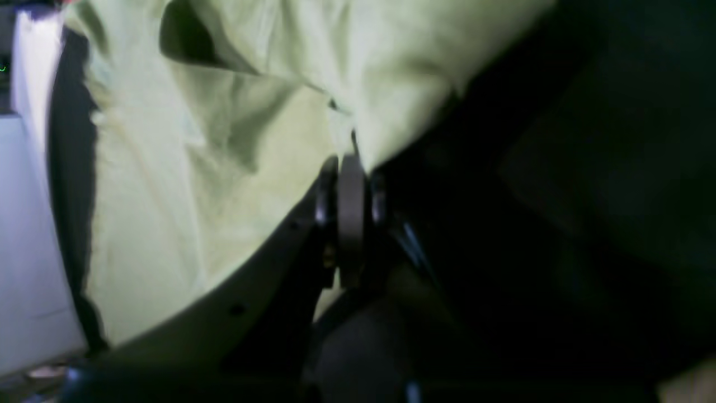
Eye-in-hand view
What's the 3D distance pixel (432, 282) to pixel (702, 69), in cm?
Around 8.9cm.
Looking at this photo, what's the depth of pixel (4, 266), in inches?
The depth is 19.2in.
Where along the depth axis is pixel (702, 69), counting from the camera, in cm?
Estimated at 7.7cm.
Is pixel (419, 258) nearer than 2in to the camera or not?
No.
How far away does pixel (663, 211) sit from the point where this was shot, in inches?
3.4in, roughly.
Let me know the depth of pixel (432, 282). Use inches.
2.7in, roughly.
